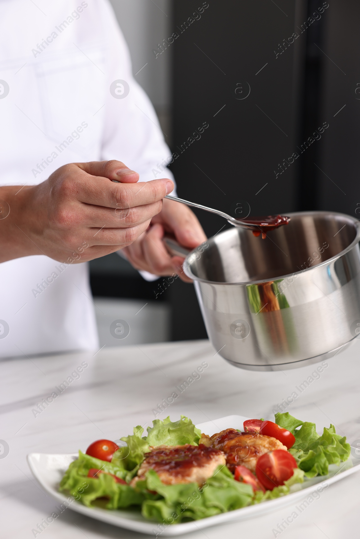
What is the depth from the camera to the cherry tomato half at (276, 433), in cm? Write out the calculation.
Opposite edges: (261, 424), (294, 443)
Physical size parallel to the image plane ≈ 3.0 cm
Apparent size = sqrt((294 - 261)^2 + (443 - 424)^2) = 38 px
Focal length ≈ 1470 px
Depth = focal length * physical size / apparent size = 1470 * 3.0 / 38 = 116.1 cm
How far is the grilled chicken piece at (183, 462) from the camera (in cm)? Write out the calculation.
Opposite edges: (140, 465), (224, 464)
Physical size parallel to the image plane ≈ 6.4 cm
Apparent size = sqrt((224 - 140)^2 + (465 - 464)^2) = 84 px
Depth = focal length * physical size / apparent size = 1470 * 6.4 / 84 = 112.0 cm
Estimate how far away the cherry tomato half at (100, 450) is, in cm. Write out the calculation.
Opposite edges: (88, 447), (112, 455)
Physical size parallel to the image plane ≈ 2.0 cm
Apparent size = sqrt((112 - 88)^2 + (455 - 447)^2) = 25 px
Depth = focal length * physical size / apparent size = 1470 * 2.0 / 25 = 117.6 cm
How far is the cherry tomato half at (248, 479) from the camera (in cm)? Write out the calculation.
Opposite edges: (234, 470), (265, 489)
Physical size parallel to the image plane ≈ 2.7 cm
Apparent size = sqrt((265 - 234)^2 + (489 - 470)^2) = 36 px
Depth = focal length * physical size / apparent size = 1470 * 2.7 / 36 = 110.3 cm
